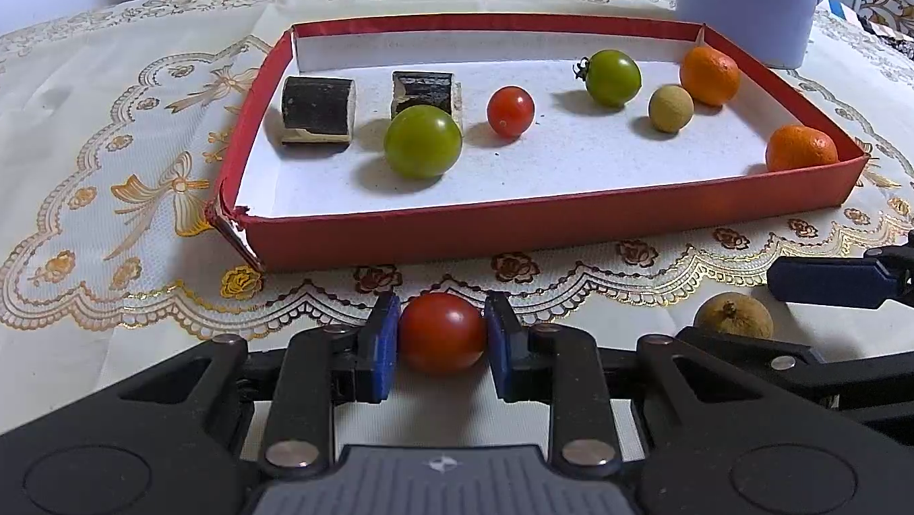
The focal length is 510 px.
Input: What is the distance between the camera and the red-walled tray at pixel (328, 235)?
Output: The depth is 17.0 cm.
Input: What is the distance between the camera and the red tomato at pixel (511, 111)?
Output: The depth is 25.7 cm.
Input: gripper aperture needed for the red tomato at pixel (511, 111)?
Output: I'd say 2.7 cm.
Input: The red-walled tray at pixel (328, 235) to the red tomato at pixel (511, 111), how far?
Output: Looks like 12.7 cm.
